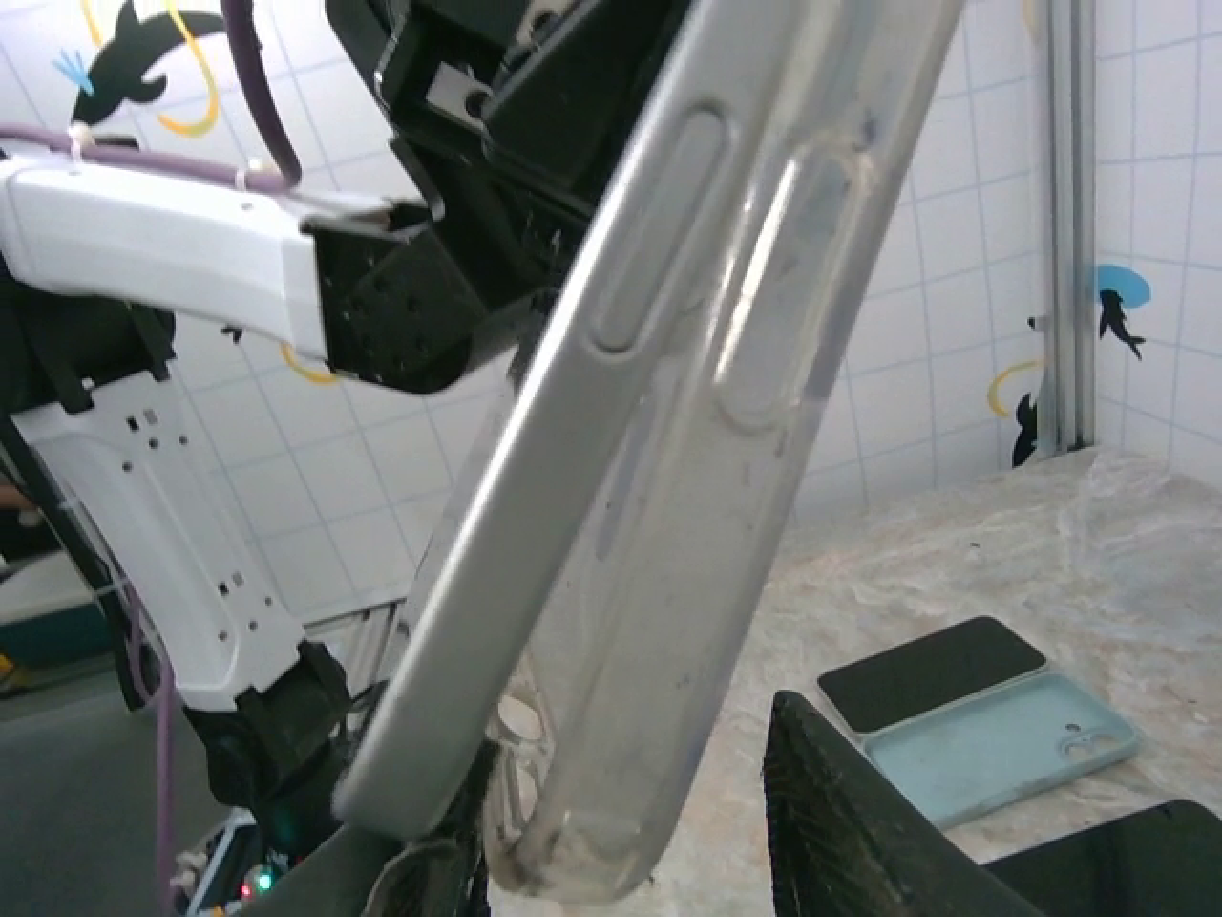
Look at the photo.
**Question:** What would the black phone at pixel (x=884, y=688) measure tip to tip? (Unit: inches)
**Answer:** 5.7 inches

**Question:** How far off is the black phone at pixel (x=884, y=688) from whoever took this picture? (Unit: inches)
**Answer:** 20.5 inches

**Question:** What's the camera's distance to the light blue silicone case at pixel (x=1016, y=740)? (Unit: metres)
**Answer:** 0.463 metres

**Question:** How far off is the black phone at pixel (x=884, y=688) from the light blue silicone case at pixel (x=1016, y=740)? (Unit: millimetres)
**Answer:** 86 millimetres

